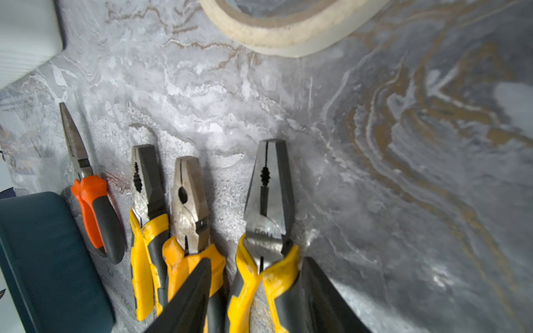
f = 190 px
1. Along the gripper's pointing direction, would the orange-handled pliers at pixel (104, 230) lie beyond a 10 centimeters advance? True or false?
false
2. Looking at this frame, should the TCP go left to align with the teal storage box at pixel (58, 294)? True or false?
true
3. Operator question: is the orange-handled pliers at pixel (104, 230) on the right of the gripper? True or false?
false
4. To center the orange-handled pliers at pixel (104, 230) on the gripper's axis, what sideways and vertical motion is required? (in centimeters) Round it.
Go 16 centimeters left and 5 centimeters down.
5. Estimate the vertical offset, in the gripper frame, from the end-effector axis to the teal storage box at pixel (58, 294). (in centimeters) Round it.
Shift 16 centimeters down.
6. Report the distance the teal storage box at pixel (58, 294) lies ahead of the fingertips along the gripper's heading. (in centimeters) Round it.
Still 8 centimeters.
